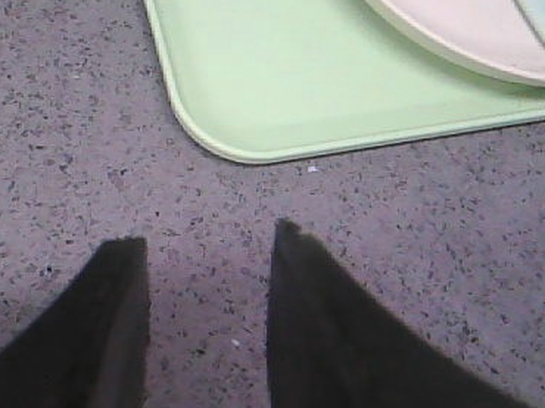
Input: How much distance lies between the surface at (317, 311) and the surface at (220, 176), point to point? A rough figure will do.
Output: 198 mm.
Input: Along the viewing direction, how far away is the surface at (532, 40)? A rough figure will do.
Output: 349 mm.
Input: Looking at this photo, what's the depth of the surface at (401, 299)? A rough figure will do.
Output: 286 mm.
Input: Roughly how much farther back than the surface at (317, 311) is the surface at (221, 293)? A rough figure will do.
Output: 176 mm.
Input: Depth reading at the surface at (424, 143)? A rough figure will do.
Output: 318 mm.
